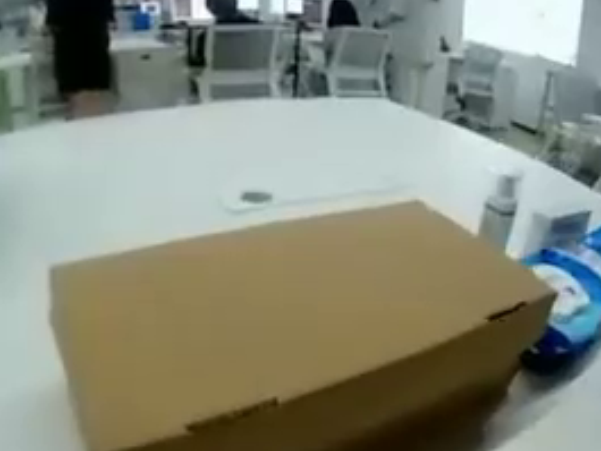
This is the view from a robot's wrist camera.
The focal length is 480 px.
**Depth-wise, which is further back, the spot at pixel column 44, row 384 or the brown cardboard shoe box near column 282, row 354?**
The spot at pixel column 44, row 384

**From this vantage point, how far off is the spot at pixel column 525, row 123? Measure in cm. Roughly is fine.**
473 cm

**From where this photo was taken, how far away is the spot at pixel column 384, row 53? Measure in cm. Roughly is fine.**
331 cm

